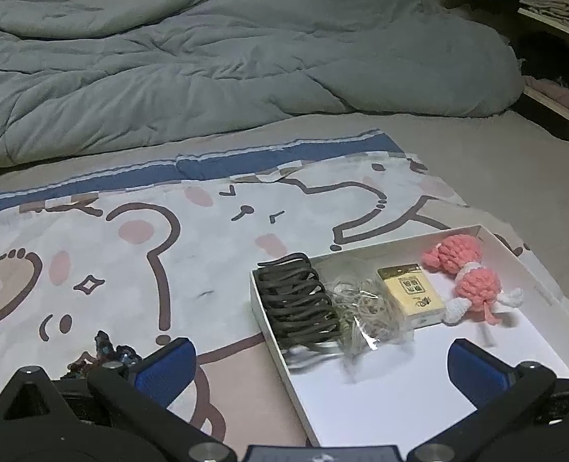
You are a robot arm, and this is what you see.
Figure out whether the point at <355, 202> or the point at <412, 300> is nearer the camera. Reply in plain English.
The nearer to the camera, of the point at <412, 300> and the point at <355, 202>, is the point at <412, 300>.
How far do you reckon the point at <372, 229> is from the point at <412, 300>? Reply in plain English.
The real-world distance between the point at <372, 229> and the point at <412, 300> is approximately 14.7 cm.
how far between the point at <286, 75> and the point at <355, 202>
Reply in plain English.
The straight-line distance between the point at <286, 75> and the point at <355, 202> is 36.4 cm.
Camera-wise, the point at <274, 314> or the point at <372, 229>, which is closer? Reply in plain English.
From the camera's viewpoint, the closer of the point at <274, 314> and the point at <372, 229> is the point at <274, 314>.
Please identify which of the point at <286, 75> and the point at <562, 34> is nearest the camera. Reply in plain English.
Checking the point at <286, 75> against the point at <562, 34>, the one with less depth is the point at <286, 75>.
